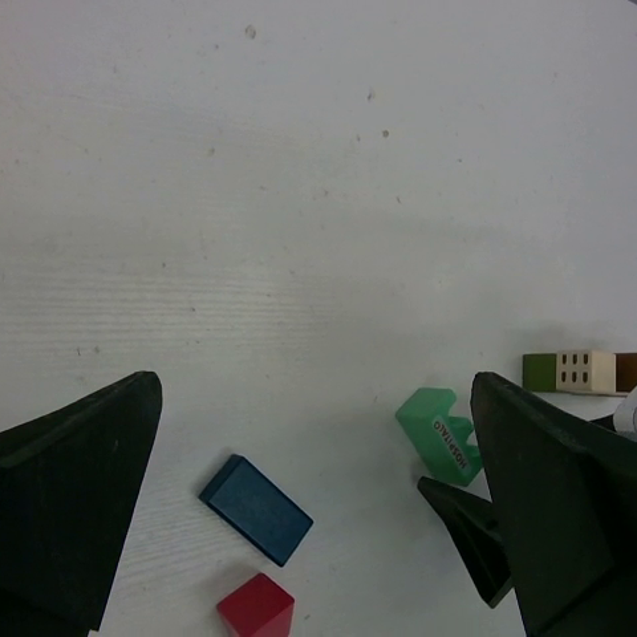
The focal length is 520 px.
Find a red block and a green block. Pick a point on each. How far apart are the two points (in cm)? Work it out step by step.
Red block: pixel (258, 609), depth ≈ 26.5 cm
Green block: pixel (438, 434), depth ≈ 33.0 cm
Difference in the image plane ≈ 13.0 cm
Depth difference = 33.0 - 26.5 = 6.5 cm
Total distance = √(difference in the image plane² + depth difference²) = √(13.0² + 6.5²) = 14.5 cm
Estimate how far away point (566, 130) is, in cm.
47.5
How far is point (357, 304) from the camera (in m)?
0.339
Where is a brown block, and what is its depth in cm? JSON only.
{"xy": [636, 364], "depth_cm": 37.6}
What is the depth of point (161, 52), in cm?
28.5
